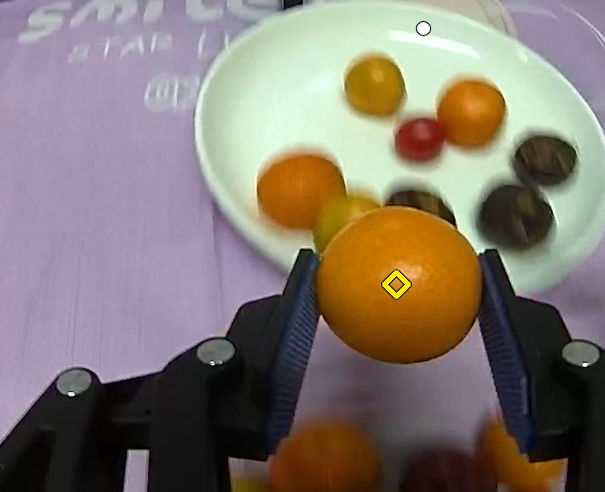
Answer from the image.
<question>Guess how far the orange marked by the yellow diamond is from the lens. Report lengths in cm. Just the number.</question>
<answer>10.0</answer>
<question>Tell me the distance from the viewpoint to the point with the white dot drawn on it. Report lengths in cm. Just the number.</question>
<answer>33.5</answer>
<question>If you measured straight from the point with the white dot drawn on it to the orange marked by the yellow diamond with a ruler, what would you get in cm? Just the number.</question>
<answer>30.0</answer>
